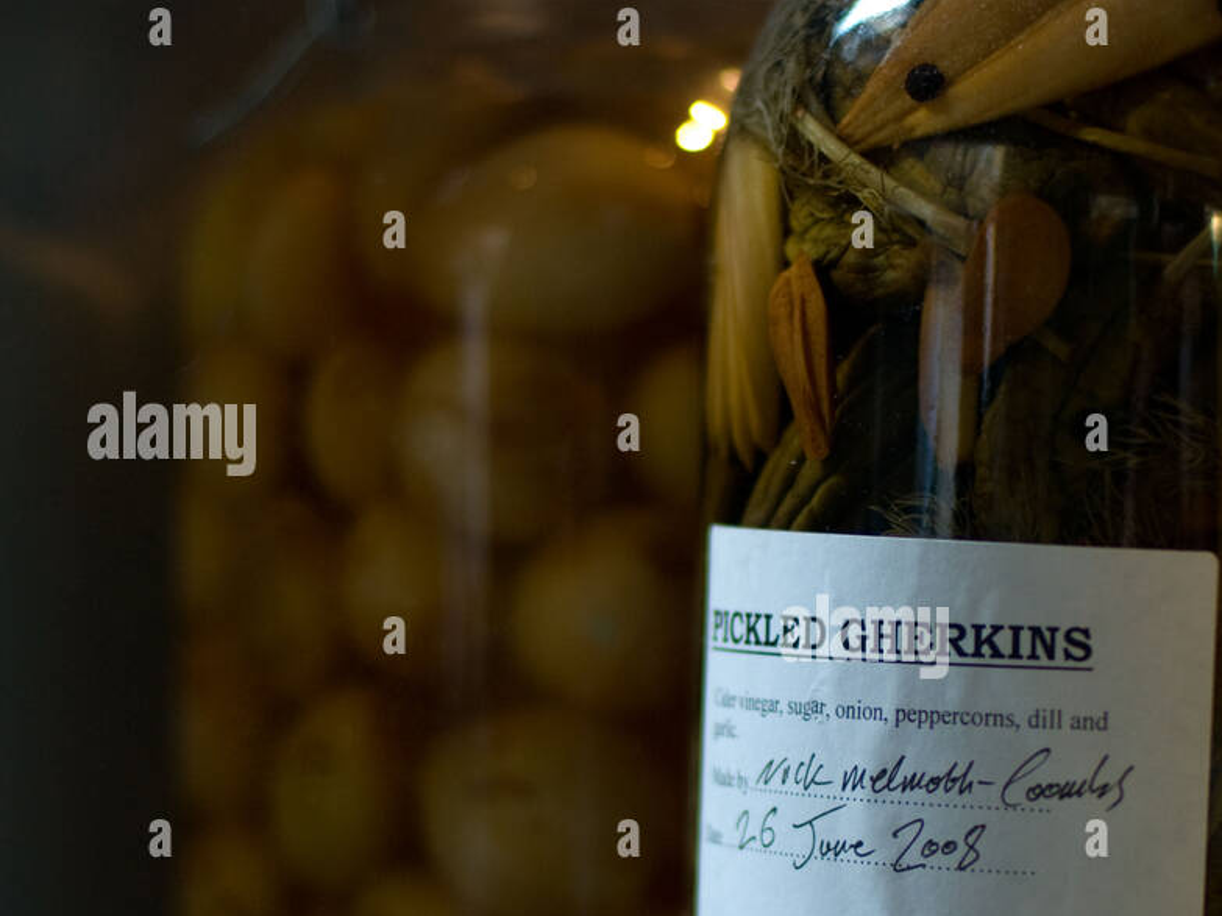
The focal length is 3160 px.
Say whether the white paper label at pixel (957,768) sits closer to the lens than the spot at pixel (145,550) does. Yep.
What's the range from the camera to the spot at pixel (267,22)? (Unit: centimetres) 64.3 cm.
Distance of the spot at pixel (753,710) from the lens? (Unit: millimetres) 472 mm.
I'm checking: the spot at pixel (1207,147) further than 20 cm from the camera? Yep.
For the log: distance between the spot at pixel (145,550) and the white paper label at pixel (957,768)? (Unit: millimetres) 246 mm.
